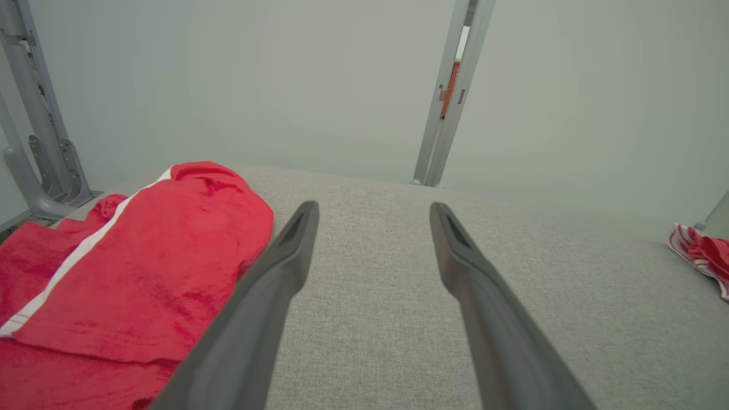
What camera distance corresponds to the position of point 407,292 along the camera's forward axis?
257 millimetres

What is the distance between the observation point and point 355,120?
0.723 m

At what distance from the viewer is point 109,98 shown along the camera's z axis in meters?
0.693

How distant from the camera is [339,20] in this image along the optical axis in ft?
2.019

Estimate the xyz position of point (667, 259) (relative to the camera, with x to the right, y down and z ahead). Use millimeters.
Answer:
(435, 91, 375)

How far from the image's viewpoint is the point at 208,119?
2.370ft

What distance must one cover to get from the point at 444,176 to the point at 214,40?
0.672 meters

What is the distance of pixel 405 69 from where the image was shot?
0.664 m

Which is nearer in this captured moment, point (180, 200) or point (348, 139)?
point (180, 200)

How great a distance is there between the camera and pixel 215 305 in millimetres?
201

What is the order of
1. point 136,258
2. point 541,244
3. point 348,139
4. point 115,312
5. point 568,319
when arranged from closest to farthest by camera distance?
point 115,312, point 136,258, point 568,319, point 541,244, point 348,139

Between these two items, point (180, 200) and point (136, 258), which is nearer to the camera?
point (136, 258)

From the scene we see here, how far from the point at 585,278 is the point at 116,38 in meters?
1.008

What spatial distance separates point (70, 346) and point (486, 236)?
0.399 meters

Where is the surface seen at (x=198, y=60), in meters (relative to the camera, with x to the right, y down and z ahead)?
(-0.394, -0.326, 0.652)

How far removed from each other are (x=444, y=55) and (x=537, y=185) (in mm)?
460

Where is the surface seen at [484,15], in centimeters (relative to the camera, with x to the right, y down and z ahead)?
(26.8, -39.9, 60.2)

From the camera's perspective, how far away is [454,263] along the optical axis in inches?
3.18

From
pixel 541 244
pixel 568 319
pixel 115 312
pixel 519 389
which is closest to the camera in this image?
pixel 519 389

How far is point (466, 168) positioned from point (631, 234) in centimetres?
40.2

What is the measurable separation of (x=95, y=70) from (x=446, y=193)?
88.8 cm

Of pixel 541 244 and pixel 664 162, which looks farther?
pixel 664 162

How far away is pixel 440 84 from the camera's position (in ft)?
2.230
